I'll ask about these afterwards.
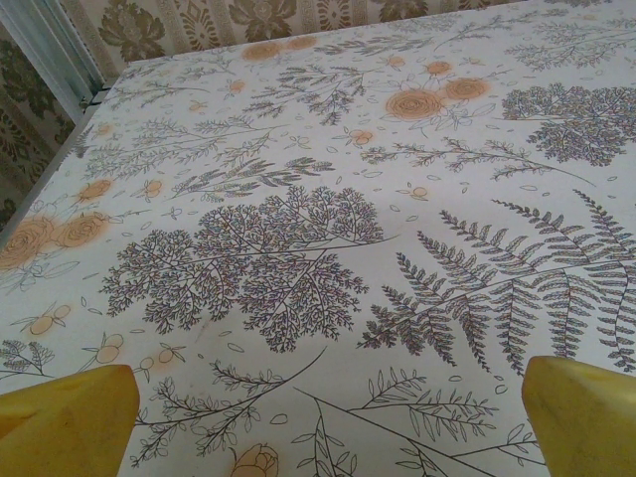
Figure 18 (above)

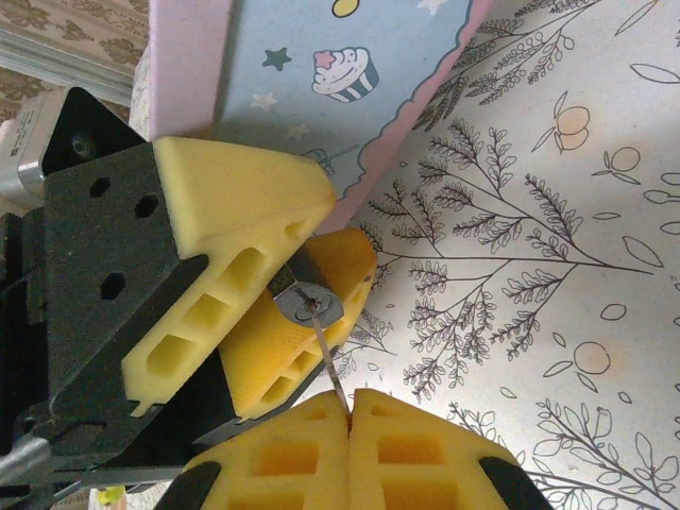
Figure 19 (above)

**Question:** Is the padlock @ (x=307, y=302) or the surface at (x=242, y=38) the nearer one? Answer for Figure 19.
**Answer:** The surface at (x=242, y=38).

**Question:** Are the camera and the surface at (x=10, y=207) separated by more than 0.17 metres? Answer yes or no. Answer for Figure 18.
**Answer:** Yes.

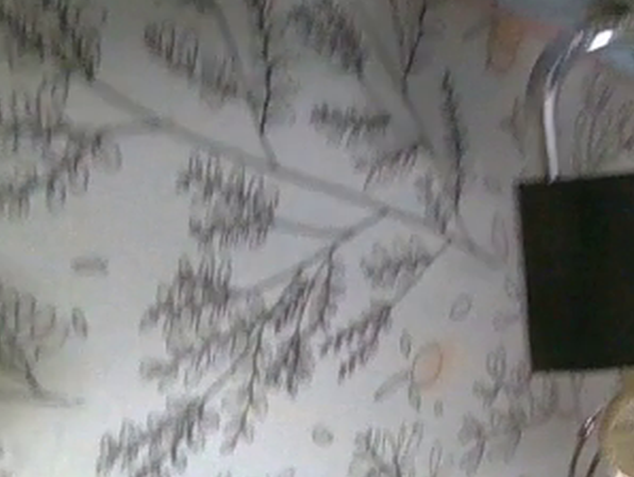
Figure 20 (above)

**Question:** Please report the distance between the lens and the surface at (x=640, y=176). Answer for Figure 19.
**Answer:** 0.109 metres.

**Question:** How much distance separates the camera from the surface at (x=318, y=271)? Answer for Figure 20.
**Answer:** 0.142 metres.

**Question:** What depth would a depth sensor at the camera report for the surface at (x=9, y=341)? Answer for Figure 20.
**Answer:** 0.110 metres.

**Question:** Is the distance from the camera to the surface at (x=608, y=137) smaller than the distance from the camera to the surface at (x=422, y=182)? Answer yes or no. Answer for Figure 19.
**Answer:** Yes.

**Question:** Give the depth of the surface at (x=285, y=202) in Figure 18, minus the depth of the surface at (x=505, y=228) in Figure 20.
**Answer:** 0.061 metres.

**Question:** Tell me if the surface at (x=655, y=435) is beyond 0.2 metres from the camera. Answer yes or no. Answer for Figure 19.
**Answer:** No.

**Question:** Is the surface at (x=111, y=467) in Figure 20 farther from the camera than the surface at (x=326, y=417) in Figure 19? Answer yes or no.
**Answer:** Yes.

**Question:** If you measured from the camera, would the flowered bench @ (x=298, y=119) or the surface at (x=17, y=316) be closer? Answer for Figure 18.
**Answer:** The surface at (x=17, y=316).

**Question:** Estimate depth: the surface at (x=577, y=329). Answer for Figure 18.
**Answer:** 0.160 metres.

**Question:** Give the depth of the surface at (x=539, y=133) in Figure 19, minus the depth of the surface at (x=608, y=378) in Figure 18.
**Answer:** 0.057 metres.

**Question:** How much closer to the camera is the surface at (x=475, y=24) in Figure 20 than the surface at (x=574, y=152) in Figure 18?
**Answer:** 0.075 metres.

